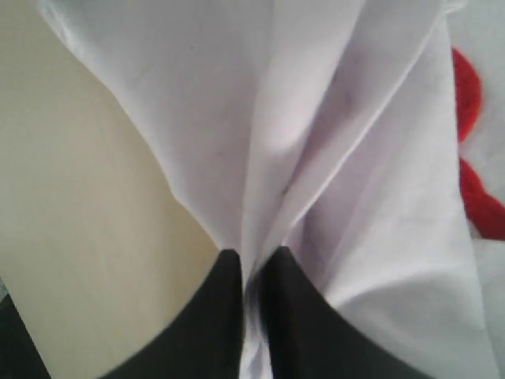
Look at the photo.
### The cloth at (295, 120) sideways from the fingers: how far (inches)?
0.7 right

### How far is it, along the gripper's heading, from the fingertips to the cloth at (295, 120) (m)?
0.039

